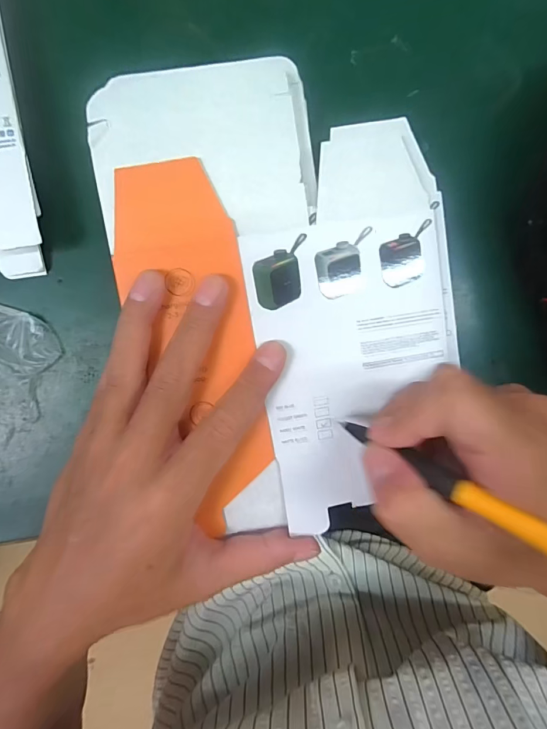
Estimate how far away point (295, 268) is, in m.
0.177
